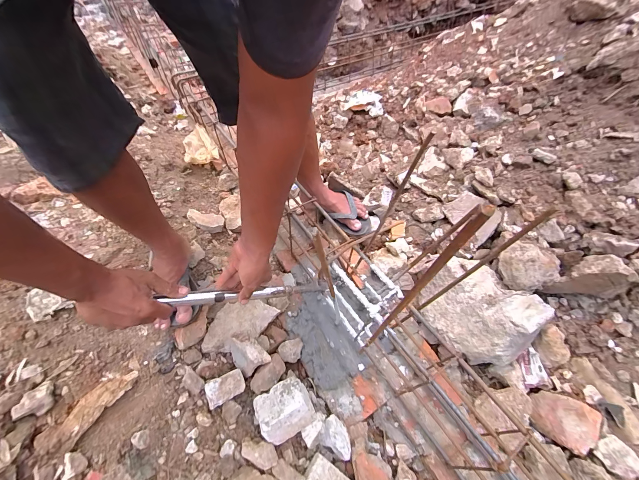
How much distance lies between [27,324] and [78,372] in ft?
0.428

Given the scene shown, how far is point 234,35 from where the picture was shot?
45.5 cm

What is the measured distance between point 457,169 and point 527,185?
0.174 metres

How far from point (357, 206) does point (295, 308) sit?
348 millimetres

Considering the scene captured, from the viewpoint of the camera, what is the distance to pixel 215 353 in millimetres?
635

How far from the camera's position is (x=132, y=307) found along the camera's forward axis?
1.390 ft

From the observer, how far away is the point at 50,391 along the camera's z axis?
0.480 meters

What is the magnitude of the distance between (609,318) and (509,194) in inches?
13.61

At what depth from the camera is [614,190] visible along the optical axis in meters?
0.643

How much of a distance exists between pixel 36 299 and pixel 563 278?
109.7cm

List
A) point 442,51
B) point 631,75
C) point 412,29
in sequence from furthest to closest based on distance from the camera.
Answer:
point 412,29, point 442,51, point 631,75

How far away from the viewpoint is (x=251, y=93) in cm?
30.2

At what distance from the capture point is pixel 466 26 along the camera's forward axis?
0.993 metres

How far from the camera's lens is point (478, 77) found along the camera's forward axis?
910 mm

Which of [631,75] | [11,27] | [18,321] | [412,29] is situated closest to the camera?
[11,27]

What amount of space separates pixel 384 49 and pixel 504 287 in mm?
1486

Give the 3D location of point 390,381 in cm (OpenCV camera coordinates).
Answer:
(16.3, 32.3, 64.7)

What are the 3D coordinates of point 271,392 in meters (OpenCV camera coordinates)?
(-0.097, 0.311, 0.579)

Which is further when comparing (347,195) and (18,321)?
(347,195)

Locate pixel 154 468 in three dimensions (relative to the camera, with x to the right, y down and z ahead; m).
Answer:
(-0.287, 0.397, 0.492)

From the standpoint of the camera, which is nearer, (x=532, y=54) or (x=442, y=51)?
(x=532, y=54)

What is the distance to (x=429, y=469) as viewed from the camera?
583 mm

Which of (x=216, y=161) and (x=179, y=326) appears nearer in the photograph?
(x=179, y=326)
